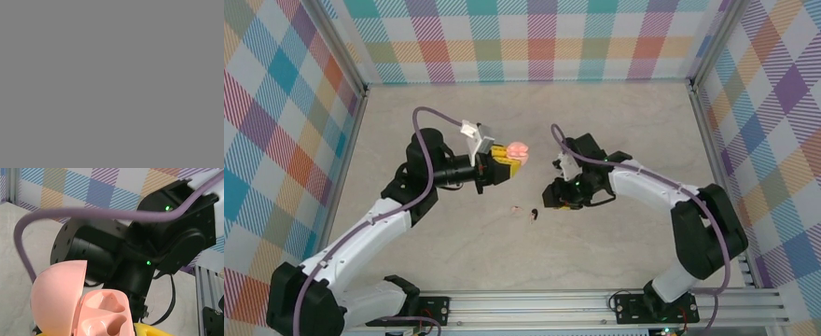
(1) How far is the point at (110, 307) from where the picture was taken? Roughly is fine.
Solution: 94 mm
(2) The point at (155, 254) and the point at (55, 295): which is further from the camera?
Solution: the point at (155, 254)
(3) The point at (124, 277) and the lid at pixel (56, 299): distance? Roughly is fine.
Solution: 184 mm
